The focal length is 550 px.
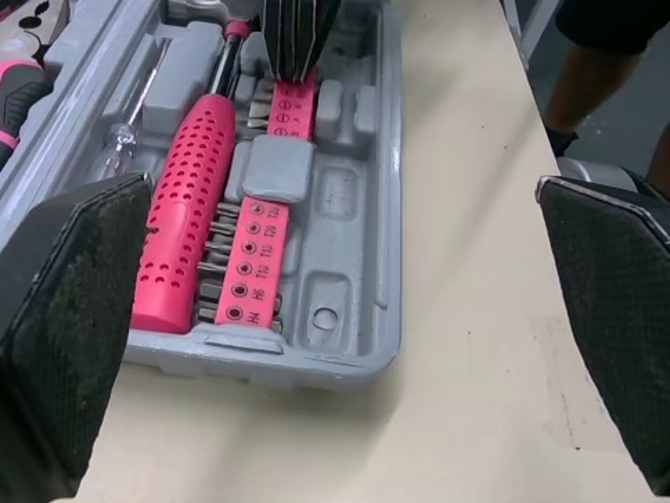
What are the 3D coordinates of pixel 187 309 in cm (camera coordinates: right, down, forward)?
(-4.2, 1.7, 15.6)

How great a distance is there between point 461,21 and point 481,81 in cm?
6.0

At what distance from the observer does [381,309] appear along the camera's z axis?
16.1 centimetres

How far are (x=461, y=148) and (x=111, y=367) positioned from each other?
200 millimetres

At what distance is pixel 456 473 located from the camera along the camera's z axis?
0.498ft

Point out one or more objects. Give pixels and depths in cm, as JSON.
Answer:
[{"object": "pink driver handle", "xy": [187, 205], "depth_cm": 17.4}, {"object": "pink bit strip", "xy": [256, 259], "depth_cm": 16.8}]

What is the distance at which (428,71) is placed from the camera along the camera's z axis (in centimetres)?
28.1

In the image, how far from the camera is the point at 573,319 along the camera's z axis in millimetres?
89

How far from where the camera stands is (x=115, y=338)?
7.9 cm

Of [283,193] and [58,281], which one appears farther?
[283,193]

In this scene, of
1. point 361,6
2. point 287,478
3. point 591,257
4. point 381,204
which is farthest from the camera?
point 361,6

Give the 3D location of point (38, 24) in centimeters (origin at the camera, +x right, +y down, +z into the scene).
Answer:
(-12.5, -9.5, 21.7)

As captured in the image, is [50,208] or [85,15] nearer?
[50,208]

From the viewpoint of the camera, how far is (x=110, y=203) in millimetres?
78

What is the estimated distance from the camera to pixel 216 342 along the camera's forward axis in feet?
0.47

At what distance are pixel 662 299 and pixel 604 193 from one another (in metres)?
0.02

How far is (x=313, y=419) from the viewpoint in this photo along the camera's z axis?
0.16 m

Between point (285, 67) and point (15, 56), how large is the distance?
0.340ft
